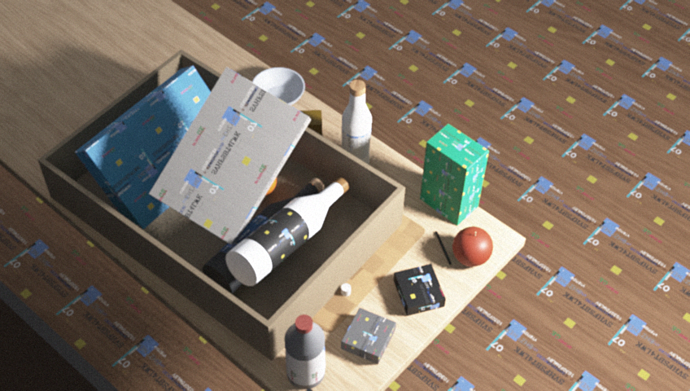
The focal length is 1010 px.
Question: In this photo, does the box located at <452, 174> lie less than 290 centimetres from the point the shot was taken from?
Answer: Yes

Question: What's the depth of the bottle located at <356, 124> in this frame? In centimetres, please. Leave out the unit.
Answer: 201

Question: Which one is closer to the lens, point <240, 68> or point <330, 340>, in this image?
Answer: point <330, 340>

